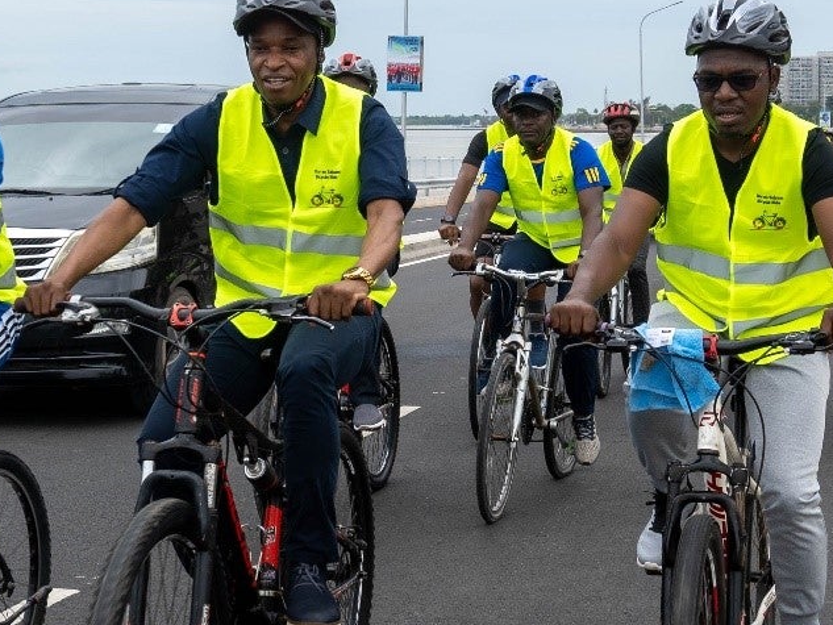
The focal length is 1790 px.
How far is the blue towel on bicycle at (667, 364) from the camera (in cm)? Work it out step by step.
Opposite edges: (626, 384), (719, 384)
Physical span ≈ 24.2 cm
Span in pixels = 719 - 626 = 93 px
Depth = focal length × physical span / span in pixels = 1790 × 24.2 / 93 = 465.8 cm
